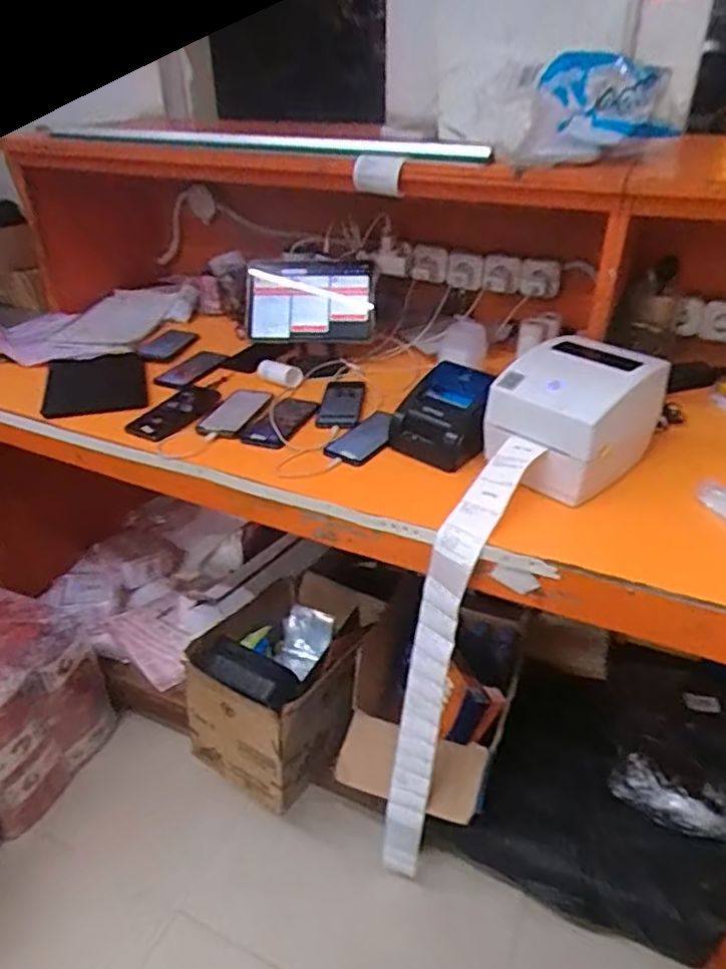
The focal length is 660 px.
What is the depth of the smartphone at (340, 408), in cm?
120.6
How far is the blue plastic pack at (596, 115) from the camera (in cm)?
89.9
